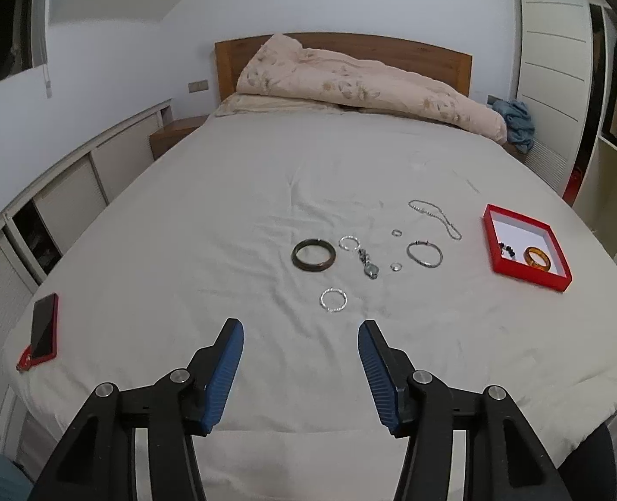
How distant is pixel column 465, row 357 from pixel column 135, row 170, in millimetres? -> ~1848mm
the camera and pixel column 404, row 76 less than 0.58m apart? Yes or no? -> no
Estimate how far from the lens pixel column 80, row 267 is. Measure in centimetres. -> ~42.0cm
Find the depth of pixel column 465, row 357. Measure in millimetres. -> ~294mm
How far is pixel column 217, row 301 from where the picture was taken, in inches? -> ~14.7in
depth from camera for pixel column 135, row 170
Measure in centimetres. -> ~139.0cm
